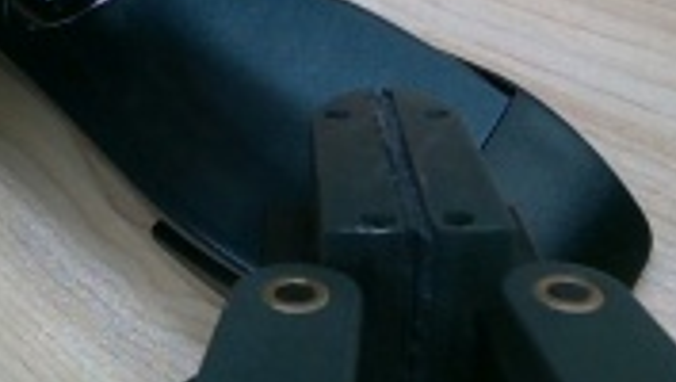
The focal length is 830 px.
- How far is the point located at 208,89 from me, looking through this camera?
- 0.129 metres.
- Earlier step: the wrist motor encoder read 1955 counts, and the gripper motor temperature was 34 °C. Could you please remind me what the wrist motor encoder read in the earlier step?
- 1955 counts
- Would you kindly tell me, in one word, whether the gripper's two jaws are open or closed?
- Closed
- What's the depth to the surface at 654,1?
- 0.143 metres.
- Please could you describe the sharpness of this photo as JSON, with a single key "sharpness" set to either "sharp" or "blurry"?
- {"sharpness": "blurry"}
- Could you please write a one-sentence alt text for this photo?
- A dark robot gripper is in front of a smooth, curved, dark blue-black object on a pale wood-grain surface.
